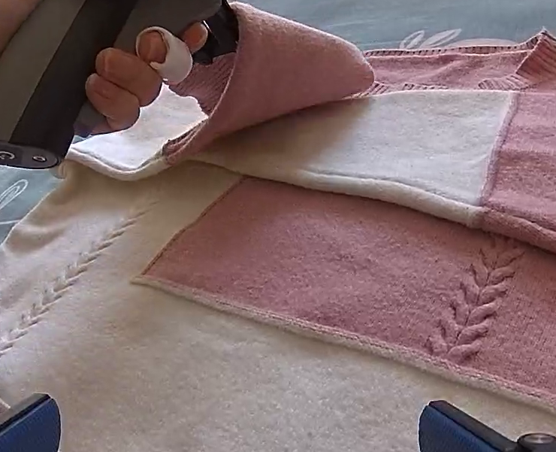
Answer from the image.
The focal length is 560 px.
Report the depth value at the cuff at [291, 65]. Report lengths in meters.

Around 0.326 meters.

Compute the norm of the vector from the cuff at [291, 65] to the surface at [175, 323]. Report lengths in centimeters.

Around 16.8 centimeters.

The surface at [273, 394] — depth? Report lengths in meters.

Around 0.207 meters.

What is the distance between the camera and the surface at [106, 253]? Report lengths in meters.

Around 0.324 meters.

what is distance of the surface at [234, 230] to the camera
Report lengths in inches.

Around 11.8 inches.

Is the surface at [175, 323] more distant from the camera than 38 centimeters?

No.

